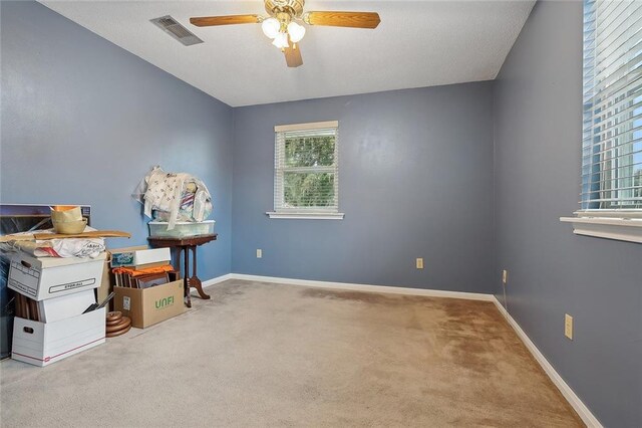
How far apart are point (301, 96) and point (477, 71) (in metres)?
2.02

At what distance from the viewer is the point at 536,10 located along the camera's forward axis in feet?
6.48

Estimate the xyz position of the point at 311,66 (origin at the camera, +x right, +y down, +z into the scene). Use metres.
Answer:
(-0.10, -1.48, 2.94)

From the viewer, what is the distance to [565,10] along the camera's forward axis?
1.57m

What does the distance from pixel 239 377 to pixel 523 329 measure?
2062 mm

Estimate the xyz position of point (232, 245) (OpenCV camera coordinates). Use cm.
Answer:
(-126, 45, 416)

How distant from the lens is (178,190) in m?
2.77

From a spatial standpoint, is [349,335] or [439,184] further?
[439,184]

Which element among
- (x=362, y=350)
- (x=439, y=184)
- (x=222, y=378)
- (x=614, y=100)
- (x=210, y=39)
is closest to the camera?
(x=614, y=100)

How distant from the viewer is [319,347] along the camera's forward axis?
6.80ft

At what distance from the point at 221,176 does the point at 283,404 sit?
313 centimetres

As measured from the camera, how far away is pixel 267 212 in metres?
4.01

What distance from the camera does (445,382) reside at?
1.64 meters

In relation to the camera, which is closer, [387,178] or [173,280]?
[173,280]

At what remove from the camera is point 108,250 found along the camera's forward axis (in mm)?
2480

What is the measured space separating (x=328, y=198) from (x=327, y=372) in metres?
2.36

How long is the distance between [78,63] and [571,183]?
11.4 feet

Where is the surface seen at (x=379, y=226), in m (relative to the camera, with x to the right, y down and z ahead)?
(0.71, 0.15, 3.56)

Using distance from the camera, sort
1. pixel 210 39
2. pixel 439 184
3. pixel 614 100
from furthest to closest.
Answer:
pixel 439 184
pixel 210 39
pixel 614 100

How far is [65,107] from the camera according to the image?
7.29 feet

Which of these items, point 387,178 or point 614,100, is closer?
point 614,100

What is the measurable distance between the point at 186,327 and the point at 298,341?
975 mm

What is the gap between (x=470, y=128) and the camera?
10.7 feet
